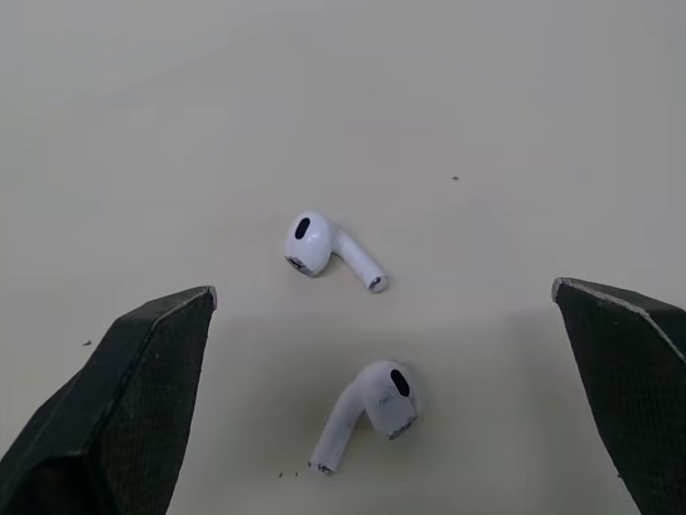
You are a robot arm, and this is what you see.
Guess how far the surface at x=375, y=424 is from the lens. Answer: 11.7 cm.
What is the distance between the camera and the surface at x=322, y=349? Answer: 13.3 cm.
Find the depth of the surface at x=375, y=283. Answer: 13.7 cm.
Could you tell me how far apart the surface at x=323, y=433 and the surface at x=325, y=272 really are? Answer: 4.6 cm.
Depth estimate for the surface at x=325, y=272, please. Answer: 14.5 cm.
